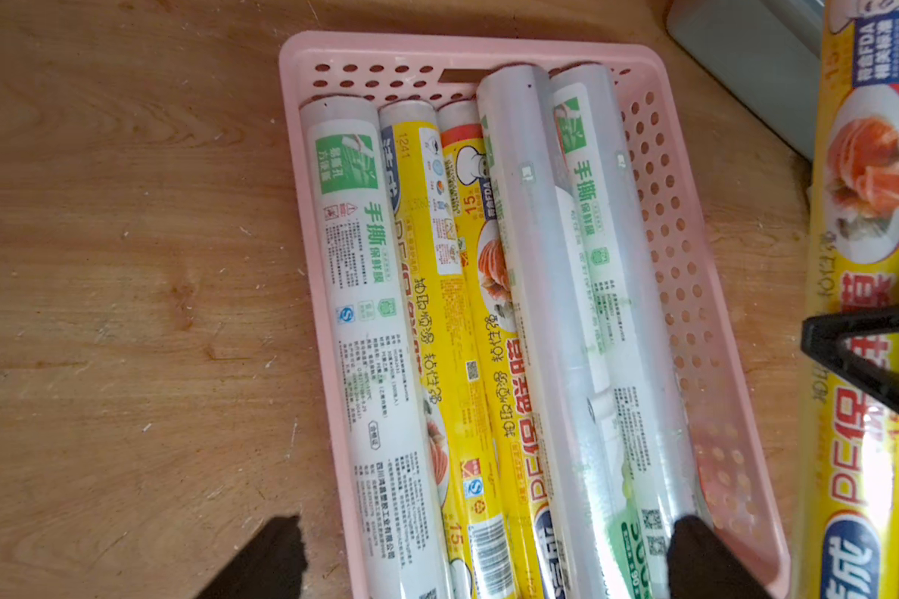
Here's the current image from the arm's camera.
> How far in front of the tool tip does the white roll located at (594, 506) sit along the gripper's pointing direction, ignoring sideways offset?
12.5 centimetres
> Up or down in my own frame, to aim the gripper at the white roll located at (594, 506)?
down
